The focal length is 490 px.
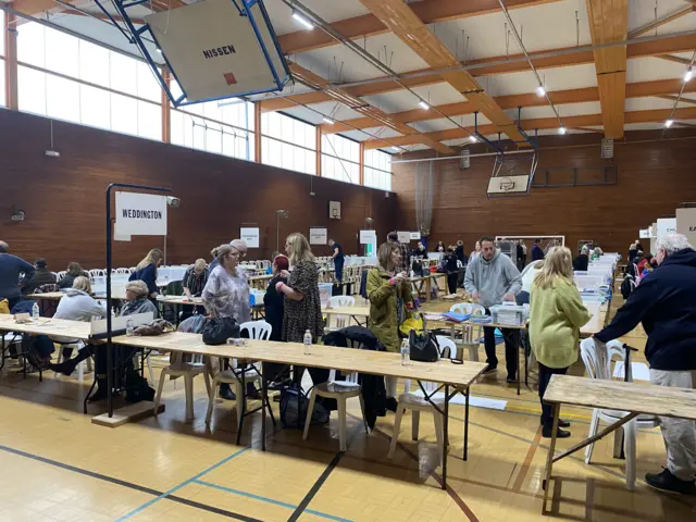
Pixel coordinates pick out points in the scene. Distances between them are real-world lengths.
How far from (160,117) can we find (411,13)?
662 centimetres

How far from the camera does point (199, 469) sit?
10.4ft

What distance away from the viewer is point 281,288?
4.07 metres

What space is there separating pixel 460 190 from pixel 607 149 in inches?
215

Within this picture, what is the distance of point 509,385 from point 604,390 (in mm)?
2587

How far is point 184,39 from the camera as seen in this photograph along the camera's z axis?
402 cm

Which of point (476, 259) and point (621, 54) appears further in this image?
point (621, 54)

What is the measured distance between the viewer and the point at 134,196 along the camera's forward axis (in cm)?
425

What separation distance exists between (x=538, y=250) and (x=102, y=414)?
1343 cm

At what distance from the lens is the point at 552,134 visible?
18.6 m

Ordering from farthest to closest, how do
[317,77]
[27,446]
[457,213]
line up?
[457,213] > [317,77] > [27,446]

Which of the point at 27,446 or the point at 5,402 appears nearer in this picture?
the point at 27,446

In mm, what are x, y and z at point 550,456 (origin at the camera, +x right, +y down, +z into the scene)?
(1066, 1026, 2600)

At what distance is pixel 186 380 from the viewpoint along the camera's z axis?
161 inches

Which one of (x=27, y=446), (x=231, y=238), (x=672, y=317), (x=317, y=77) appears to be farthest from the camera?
(x=231, y=238)

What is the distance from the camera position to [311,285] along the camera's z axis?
4.12 m

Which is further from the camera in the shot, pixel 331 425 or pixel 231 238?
pixel 231 238

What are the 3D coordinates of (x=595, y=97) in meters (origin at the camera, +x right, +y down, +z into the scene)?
(6.41, -4.24, 12.81)

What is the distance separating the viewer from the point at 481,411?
429 centimetres

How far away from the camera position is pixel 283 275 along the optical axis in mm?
4246

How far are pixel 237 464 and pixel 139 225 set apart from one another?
220 cm

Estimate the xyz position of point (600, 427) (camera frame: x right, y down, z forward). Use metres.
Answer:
(1.95, 1.29, 3.81)

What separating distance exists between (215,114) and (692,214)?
10.9m
